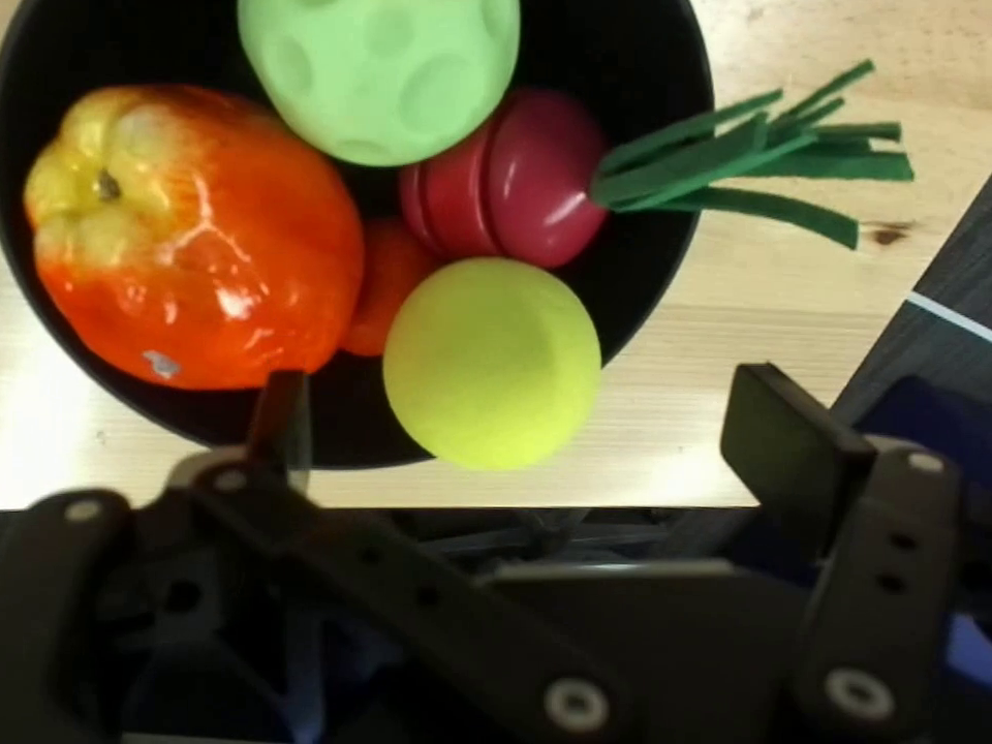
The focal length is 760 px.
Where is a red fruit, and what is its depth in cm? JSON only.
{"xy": [207, 237], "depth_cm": 16.3}
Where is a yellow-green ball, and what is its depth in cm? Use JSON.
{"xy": [490, 362], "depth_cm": 19.3}
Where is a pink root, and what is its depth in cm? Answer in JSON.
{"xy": [545, 175], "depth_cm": 19.4}
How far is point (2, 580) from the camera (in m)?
0.090
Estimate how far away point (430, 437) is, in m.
0.205
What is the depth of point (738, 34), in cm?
23.3
